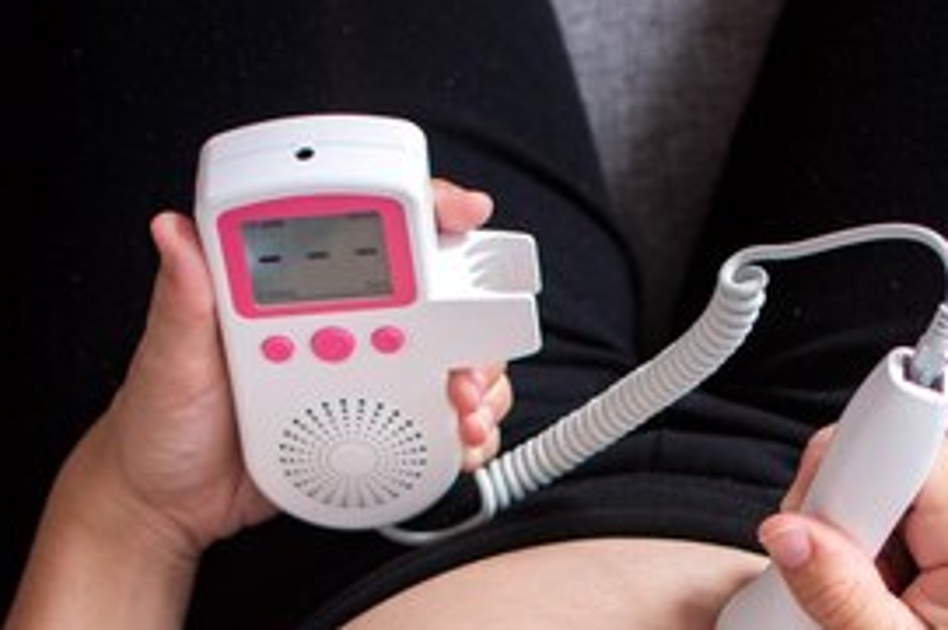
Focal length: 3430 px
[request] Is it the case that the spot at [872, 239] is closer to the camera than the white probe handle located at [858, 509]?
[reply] no
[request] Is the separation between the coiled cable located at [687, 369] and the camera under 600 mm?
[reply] no
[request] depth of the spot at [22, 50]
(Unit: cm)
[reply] 130.2
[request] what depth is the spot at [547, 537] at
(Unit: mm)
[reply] 1208
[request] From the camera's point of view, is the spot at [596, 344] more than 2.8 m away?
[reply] no
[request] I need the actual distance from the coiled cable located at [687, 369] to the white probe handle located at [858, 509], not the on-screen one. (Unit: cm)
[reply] 10.5
